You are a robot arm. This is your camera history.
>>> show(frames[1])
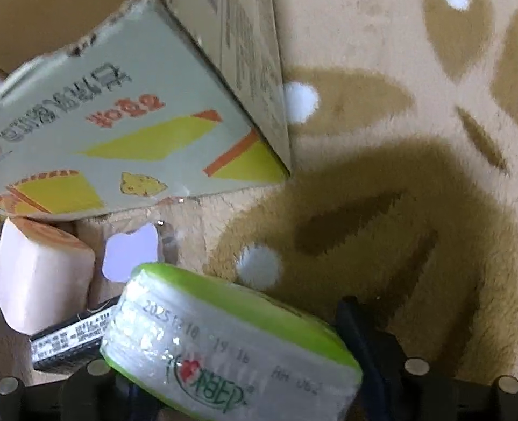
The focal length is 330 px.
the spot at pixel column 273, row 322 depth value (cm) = 7.6
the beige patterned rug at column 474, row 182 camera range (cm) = 12.2
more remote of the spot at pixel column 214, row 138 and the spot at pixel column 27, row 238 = spot at pixel column 27, row 238
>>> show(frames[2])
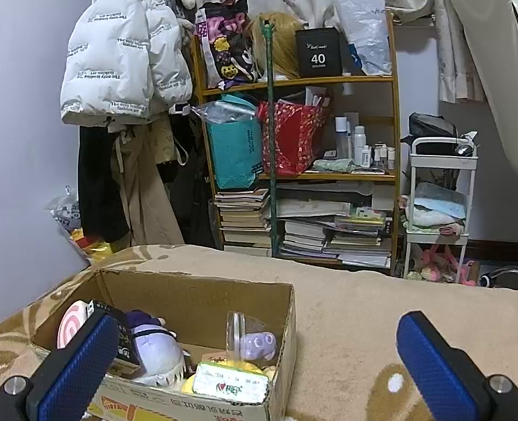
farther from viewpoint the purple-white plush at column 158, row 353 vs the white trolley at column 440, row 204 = white trolley
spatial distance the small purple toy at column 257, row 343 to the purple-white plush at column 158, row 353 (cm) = 9.9
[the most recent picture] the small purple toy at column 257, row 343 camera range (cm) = 30.7
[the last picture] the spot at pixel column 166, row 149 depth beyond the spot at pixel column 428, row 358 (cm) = 115.3
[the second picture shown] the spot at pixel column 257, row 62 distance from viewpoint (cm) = 111.2
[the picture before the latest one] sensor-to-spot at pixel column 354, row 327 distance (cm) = 9.4
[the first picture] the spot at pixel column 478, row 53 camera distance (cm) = 13.2
